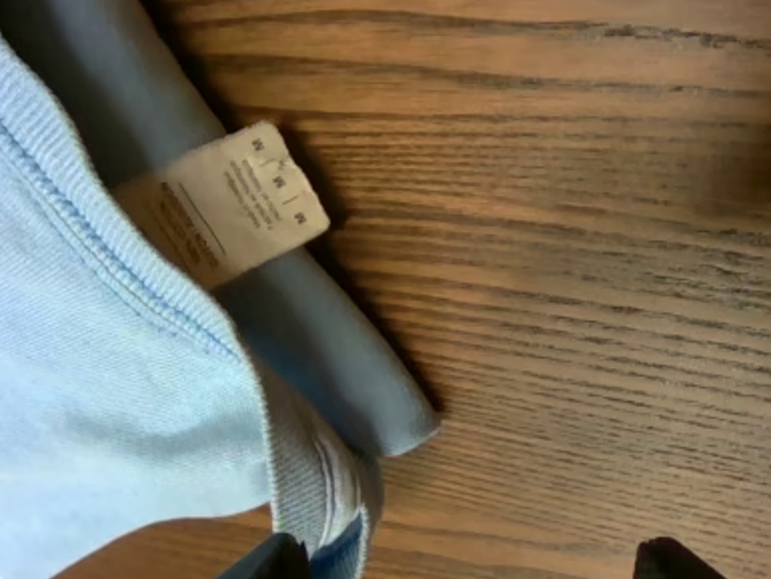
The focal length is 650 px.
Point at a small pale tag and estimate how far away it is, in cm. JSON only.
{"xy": [223, 211], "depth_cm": 13.7}
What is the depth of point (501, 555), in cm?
19.1
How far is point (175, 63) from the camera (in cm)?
14.1
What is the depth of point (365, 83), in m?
0.136
